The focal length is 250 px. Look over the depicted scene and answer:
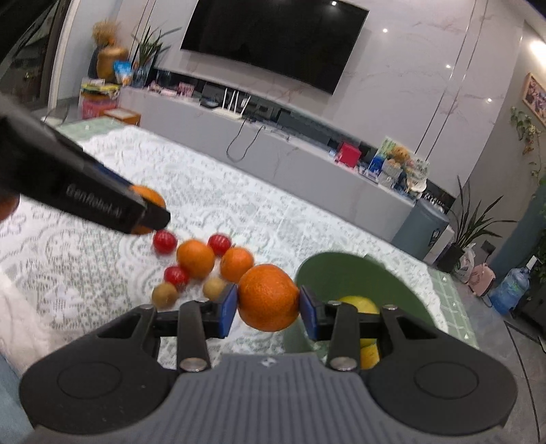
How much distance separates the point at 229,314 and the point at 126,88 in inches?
88.11

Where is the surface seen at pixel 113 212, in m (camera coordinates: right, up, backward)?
(-0.072, 0.008, -0.102)

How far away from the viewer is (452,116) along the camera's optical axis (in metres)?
1.326

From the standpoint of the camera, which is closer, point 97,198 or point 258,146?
point 97,198

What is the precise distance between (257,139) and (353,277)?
1.413 metres

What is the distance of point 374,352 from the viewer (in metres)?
0.226

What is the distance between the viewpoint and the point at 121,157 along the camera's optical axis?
1.524 ft

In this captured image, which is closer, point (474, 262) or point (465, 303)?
point (465, 303)

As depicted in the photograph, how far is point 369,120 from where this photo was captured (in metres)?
1.537

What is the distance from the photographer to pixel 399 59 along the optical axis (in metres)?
1.267

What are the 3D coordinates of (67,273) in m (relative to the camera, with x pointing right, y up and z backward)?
(-0.228, -0.048, -0.218)

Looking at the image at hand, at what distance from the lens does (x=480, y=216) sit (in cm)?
135.8

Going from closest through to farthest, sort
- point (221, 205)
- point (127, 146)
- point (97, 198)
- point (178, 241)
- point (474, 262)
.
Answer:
point (97, 198) < point (178, 241) < point (221, 205) < point (127, 146) < point (474, 262)

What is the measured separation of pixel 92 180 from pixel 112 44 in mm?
2656

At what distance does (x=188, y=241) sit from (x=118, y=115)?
1.853 m

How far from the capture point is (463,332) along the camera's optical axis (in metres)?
0.386

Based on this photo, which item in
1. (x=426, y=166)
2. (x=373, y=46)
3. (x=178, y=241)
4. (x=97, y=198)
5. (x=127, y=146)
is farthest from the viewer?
(x=426, y=166)

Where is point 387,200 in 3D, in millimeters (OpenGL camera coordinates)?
(750, 187, -1499)

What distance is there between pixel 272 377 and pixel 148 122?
2091mm

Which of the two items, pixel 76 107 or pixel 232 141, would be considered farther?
pixel 76 107

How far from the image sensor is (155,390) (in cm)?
4.2

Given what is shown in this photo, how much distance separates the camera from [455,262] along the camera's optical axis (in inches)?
60.49

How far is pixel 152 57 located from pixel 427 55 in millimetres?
2135
